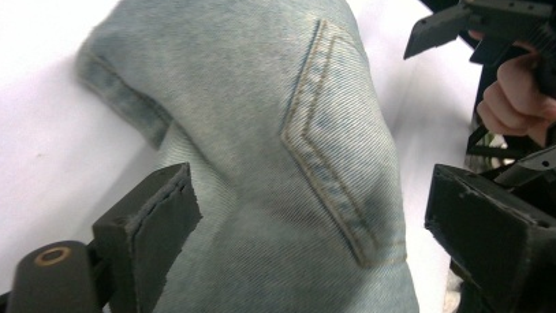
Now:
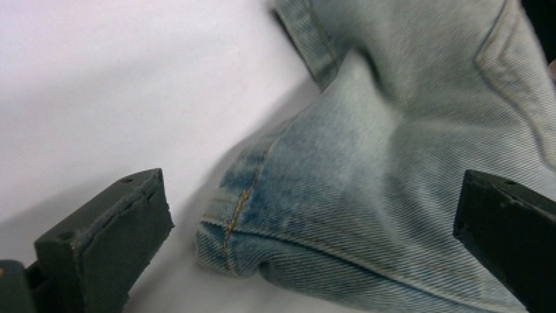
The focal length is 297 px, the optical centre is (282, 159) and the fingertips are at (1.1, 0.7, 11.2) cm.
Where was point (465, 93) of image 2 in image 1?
[281, 176]
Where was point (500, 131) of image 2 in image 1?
[310, 239]
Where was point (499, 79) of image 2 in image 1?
[307, 163]
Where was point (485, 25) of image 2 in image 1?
[286, 88]
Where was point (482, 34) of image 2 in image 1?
[284, 102]
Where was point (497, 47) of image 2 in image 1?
[300, 119]
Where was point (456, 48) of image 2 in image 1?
[262, 121]
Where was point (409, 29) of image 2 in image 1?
[209, 99]
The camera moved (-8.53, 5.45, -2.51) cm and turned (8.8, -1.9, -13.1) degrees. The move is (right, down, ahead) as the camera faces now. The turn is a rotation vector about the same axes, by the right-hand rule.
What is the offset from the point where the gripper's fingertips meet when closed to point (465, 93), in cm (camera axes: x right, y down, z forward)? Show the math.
Match in image 1: (281, 176)
Lens distortion: small
Corrected for the turn = (281, 176) rotated by (-8.8, 1.9, 13.1) degrees = (282, 223)
Parallax in x = 282 − 465 = -183 px
Pixels from centre = 282 − 282 = 0 px
Depth = (focal length × move right − pixels from centre × move ahead) / parallax = (297 × (-8.53) − 0 × (-2.51)) / (-183) = (-2533.41 − 0) / (-183) = -2533.41 / (-183) = 13.8 cm
Right of the camera = (x − centre x) × depth / focal length = (465 − 282) × 13.8 / 297 = 8.5 cm
Down from the camera = (y − centre y) × depth / focal length = (93 − 159) × 13.8 / 297 = -3.1 cm
From the fingertips = (right, down, depth) − fingertips = (8.5, -3.1, 13.8) − (1.1, 0.7, 11.2) = (7.4, -3.8, 2.6) cm
Is that point where the fingertips would close? no
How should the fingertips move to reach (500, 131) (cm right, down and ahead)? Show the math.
Match in image 1: (310, 239)
Lens distortion: small
Corrected for the turn = (310, 239) rotated by (-8.8, 1.9, 13.1) degrees = (296, 296)
Parallax in x = 296 − 500 = -204 px
Pixels from centre = 296 − 282 = 14 px
Depth = (focal length × move right − pixels from centre × move ahead) / parallax = (297 × (-8.53) − 14 × (-2.51)) / (-204) = (-2533.41 − (-35.14)) / (-204) = -2498.27 / (-204) = 12.2 cm
Right of the camera ≈ 9.1 cm
Down from the camera ≈ -1.1 cm
From the fingertips = (right, down, depth) − fingertips = (9.1, -1.1, 12.2) − (1.1, 0.7, 11.2) = (8.0, -1.8, 1.0) cm
Is that point where the fingertips would close? no
